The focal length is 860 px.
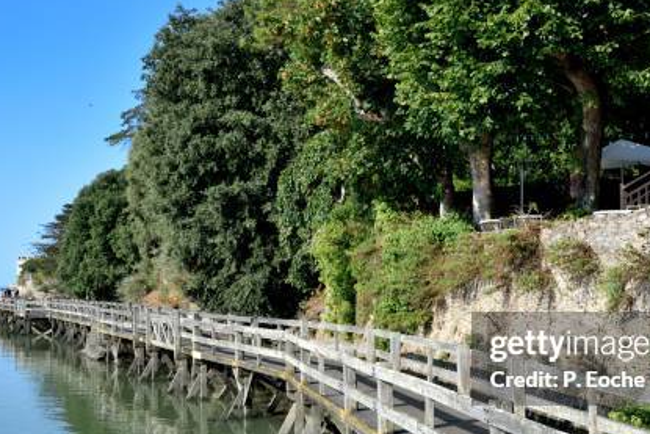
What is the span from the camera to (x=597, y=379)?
472 inches

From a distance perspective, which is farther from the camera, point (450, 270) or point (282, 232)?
point (282, 232)

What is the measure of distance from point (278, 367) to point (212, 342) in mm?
4184

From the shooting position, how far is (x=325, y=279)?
26.1m

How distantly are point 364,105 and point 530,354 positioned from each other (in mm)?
10183

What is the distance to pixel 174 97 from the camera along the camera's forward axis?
34.6 meters

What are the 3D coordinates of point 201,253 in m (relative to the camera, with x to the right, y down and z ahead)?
(-4.62, 1.36, 32.41)

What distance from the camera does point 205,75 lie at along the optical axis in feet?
108

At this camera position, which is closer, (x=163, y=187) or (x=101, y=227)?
(x=163, y=187)

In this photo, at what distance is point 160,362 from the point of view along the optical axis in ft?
106

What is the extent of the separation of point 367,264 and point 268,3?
36.8 feet

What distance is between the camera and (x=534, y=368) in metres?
8.85

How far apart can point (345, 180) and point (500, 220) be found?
22.8 feet

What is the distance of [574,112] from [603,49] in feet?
14.0

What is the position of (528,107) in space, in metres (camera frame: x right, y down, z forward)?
(4.72, -2.54, 19.67)

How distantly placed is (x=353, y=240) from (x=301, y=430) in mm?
9405

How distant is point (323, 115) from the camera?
2406cm

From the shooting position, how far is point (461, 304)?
19742 millimetres

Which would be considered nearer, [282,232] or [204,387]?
[204,387]

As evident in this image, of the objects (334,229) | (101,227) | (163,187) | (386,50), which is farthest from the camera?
(101,227)

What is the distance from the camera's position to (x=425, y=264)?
2124cm

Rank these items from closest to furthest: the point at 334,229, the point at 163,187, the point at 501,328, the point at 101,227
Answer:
1. the point at 501,328
2. the point at 334,229
3. the point at 163,187
4. the point at 101,227

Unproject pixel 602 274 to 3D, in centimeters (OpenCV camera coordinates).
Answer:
(511, 106, 1544)
